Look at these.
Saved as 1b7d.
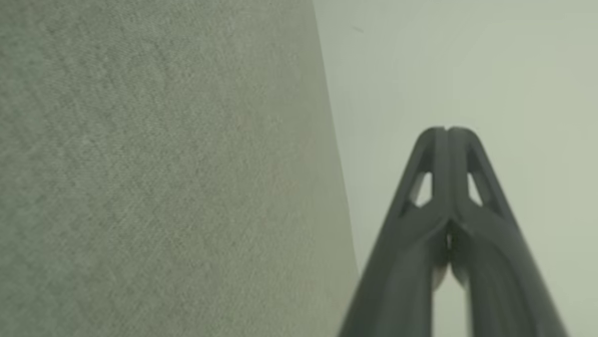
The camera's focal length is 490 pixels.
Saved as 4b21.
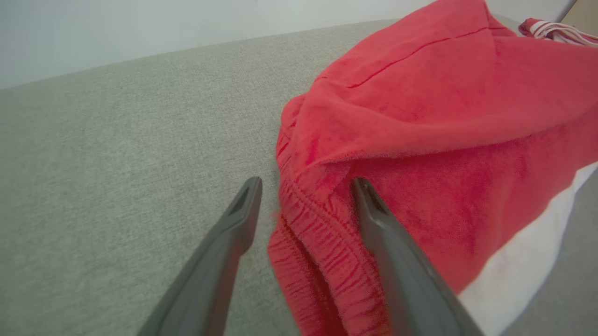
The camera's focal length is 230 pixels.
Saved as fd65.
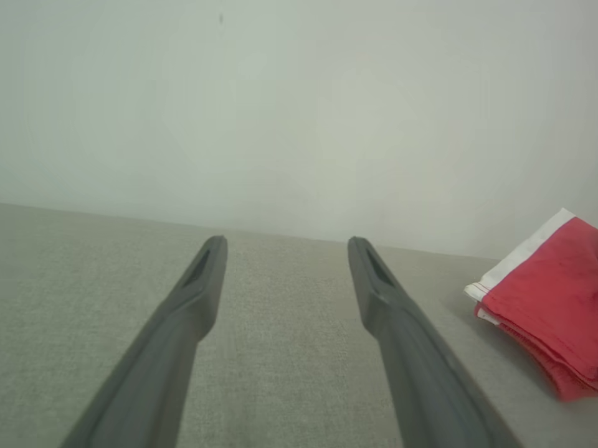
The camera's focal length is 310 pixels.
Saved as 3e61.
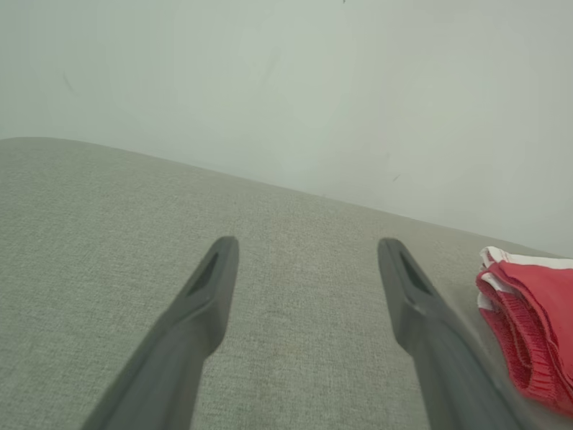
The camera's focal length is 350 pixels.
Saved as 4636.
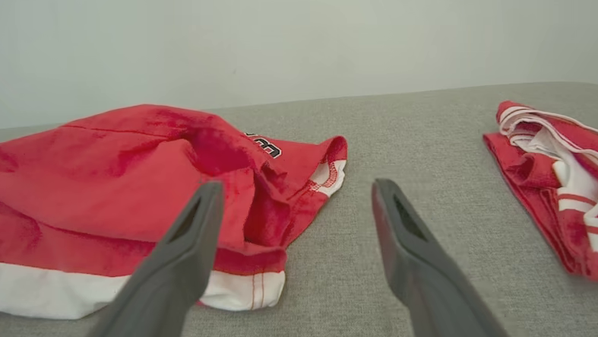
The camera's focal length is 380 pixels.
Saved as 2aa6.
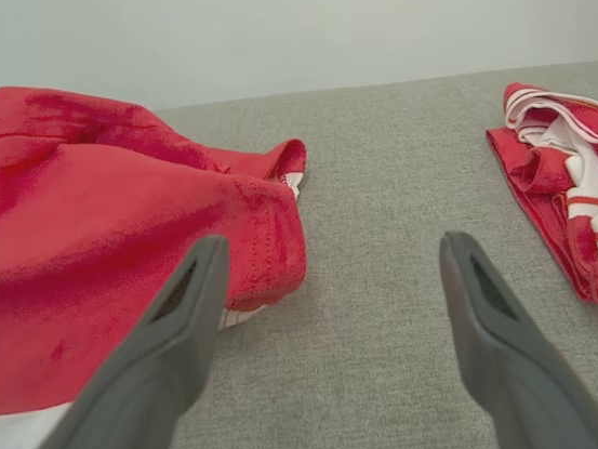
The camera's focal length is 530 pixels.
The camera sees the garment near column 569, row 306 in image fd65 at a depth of 12 in.
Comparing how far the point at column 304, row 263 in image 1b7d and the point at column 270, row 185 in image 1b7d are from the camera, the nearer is the point at column 270, row 185 in image 1b7d.
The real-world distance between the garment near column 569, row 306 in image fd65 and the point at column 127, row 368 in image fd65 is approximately 16 in.
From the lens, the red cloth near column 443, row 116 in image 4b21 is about 5 in away.
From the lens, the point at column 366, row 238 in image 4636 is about 9 in away.
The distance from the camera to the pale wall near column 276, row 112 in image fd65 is 20 in.
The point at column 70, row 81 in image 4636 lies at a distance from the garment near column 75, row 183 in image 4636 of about 20 in.
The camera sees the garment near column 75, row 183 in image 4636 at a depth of 10 in.
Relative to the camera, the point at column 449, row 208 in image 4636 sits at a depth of 10 in.
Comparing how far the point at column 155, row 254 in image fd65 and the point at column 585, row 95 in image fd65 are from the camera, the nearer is the point at column 155, row 254 in image fd65.
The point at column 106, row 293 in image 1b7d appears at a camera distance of 8 in.
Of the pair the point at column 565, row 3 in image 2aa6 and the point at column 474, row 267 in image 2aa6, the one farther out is the point at column 565, row 3 in image 2aa6.
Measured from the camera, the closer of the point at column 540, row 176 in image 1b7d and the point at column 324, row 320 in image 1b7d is the point at column 324, row 320 in image 1b7d.
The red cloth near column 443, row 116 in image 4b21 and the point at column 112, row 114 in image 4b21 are 10 in apart.
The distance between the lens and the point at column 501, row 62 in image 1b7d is 20 in.
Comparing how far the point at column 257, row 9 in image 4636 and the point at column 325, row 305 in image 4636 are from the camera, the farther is the point at column 257, row 9 in image 4636.
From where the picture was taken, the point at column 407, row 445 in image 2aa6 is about 7 in away.
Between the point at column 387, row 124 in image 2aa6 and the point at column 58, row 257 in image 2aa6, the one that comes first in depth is the point at column 58, row 257 in image 2aa6.
